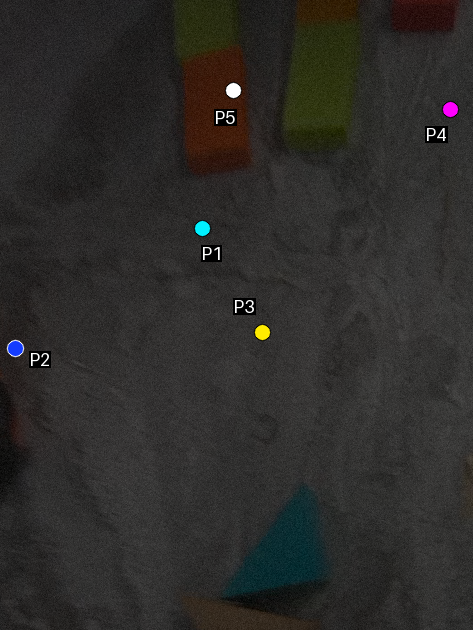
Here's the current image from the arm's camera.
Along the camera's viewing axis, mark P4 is 13.3 inches out.
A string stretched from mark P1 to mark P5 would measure 2.8 inches.
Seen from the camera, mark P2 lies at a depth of 13.5 inches.
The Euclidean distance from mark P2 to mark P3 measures 5.0 inches.
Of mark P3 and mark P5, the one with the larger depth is mark P5.
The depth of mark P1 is 13.6 inches.
